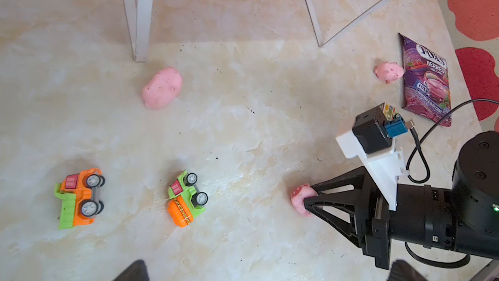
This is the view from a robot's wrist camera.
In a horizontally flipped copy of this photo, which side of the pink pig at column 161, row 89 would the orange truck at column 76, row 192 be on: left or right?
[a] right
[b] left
[a] right
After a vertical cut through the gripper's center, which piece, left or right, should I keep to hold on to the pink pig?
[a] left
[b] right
[a] left
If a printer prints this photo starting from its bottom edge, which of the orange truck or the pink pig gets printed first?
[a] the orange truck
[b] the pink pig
[a] the orange truck
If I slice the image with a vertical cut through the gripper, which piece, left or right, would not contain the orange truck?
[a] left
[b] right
[b] right
